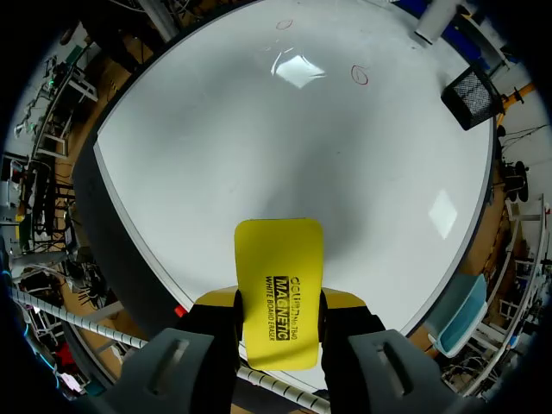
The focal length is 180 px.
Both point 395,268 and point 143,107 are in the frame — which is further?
point 143,107

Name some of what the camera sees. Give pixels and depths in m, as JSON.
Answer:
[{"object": "yellow eraser", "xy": [278, 260], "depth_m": 0.091}]

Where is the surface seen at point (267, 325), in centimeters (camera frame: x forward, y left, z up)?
(8.8, 0.7, -6.4)

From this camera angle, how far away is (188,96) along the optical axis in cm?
17.8

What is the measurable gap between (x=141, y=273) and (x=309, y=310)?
20.7 centimetres

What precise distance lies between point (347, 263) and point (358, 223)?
0.039 m

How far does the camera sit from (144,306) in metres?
0.167

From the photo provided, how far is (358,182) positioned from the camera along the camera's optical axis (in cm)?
16.3

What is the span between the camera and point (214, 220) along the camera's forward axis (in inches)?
6.57

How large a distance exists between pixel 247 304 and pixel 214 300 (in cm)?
1.9

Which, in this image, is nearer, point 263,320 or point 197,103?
point 263,320

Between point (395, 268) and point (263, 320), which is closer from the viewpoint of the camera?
point (263, 320)

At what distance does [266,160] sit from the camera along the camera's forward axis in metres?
0.168

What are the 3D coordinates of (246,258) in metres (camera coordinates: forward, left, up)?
(0.091, 0.018, -0.024)

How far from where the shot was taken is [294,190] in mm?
165

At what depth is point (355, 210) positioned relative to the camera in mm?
162

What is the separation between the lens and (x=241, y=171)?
0.168m
